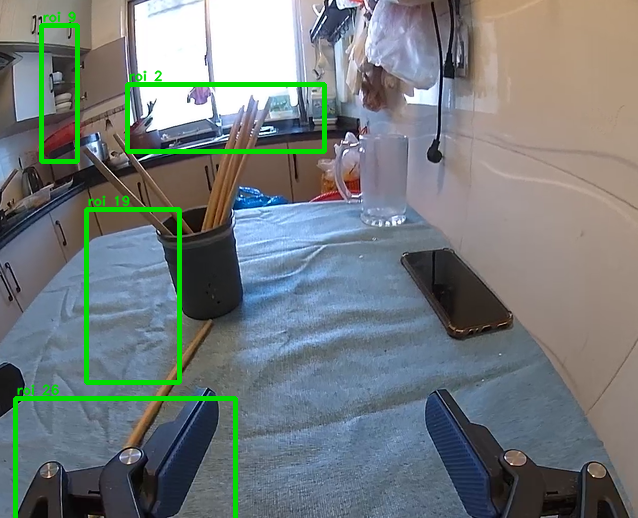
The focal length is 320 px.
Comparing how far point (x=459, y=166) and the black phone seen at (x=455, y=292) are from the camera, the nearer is the black phone seen at (x=455, y=292).
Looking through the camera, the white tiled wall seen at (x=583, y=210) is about 30cm away.
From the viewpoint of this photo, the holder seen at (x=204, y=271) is 29cm away.
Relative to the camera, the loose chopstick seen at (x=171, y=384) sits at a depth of 23cm.
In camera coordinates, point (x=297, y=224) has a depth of 53cm.
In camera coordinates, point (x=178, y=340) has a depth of 29cm.
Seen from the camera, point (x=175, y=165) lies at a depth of 138cm.
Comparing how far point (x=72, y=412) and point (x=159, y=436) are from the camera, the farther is point (x=72, y=412).
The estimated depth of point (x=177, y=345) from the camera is 28cm.
